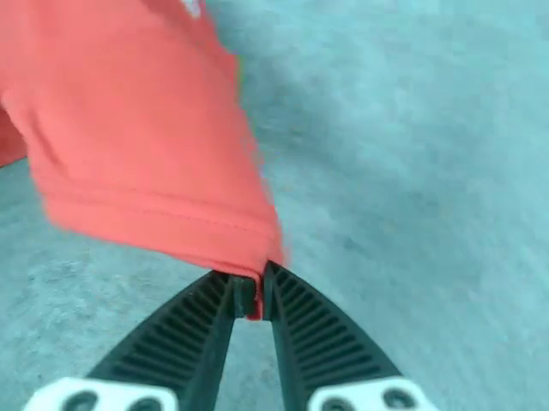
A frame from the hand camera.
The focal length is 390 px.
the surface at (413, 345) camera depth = 30.9 centimeters.
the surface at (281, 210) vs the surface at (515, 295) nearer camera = The surface at (281, 210).
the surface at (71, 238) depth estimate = 24.6 centimeters.
